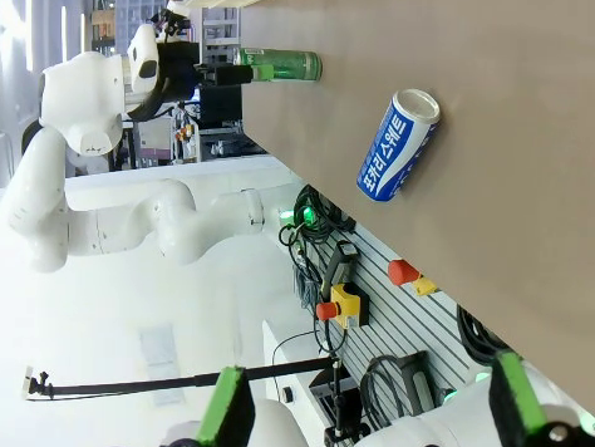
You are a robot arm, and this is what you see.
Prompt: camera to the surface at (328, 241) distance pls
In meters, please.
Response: Around 1.091 meters.

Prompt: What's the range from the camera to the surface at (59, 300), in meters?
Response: I'd estimate 2.099 meters.

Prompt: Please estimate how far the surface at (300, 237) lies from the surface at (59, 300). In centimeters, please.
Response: Estimated: 160.8 centimeters.

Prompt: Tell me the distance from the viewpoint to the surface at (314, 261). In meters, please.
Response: I'd estimate 1.149 meters.

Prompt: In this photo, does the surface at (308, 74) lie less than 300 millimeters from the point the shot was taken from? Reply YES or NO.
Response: NO

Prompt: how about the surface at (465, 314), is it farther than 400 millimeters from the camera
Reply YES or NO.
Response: YES

